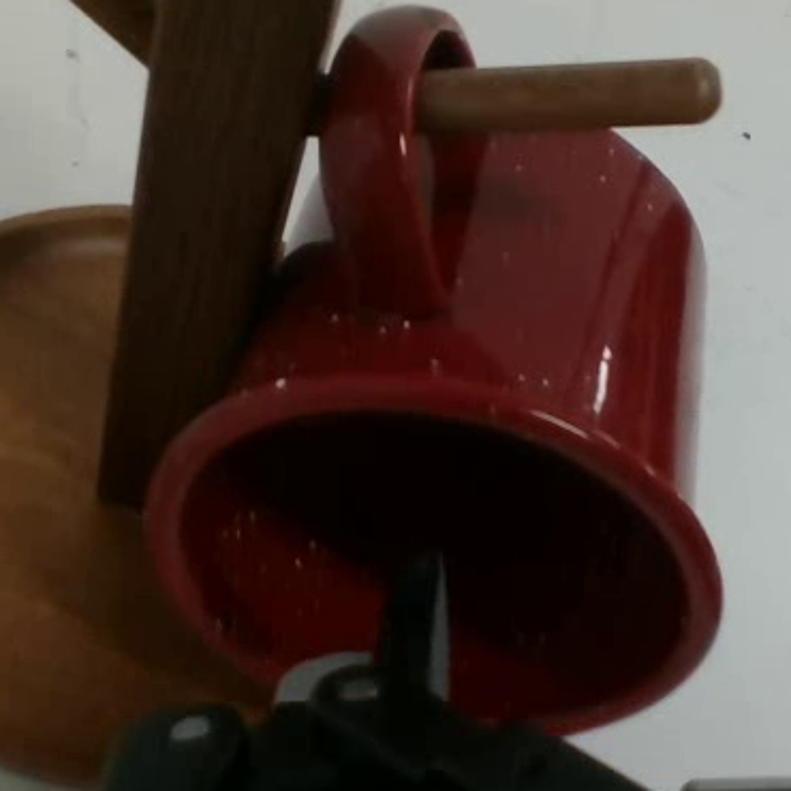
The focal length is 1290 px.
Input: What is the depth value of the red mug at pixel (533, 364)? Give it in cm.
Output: The red mug at pixel (533, 364) sits about 19.9 cm away.
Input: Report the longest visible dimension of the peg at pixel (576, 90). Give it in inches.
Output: Estimated 1.8 in.
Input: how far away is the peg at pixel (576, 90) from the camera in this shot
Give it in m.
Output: The depth is 0.186 m.
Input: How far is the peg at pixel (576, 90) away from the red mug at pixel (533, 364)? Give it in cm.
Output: It's about 4.1 cm.
